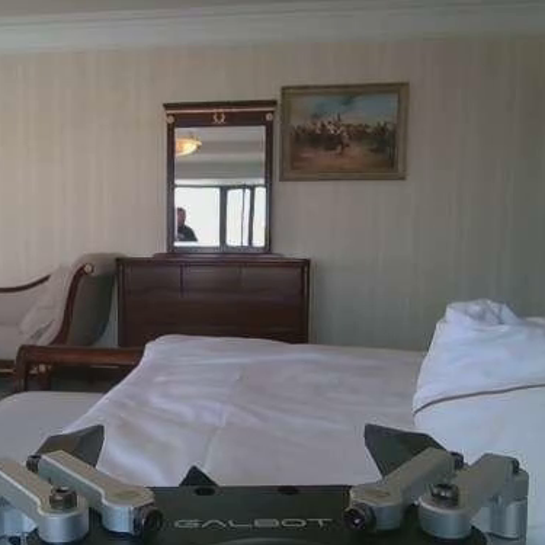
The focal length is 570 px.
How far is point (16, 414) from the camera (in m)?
1.667
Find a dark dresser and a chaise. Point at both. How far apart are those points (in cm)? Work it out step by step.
Dark dresser: pixel (170, 294), depth ≈ 342.2 cm
Chaise: pixel (61, 308), depth ≈ 326.0 cm
Offset in the image plane ≈ 61.7 cm
Depth offset = 342.2 - 326.0 = 16.2 cm
Total distance = √(offset in the image plane² + depth offset²) = √(61.7² + 16.2²) = 63.8 cm
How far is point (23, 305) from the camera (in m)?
3.894
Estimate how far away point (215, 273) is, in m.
3.378
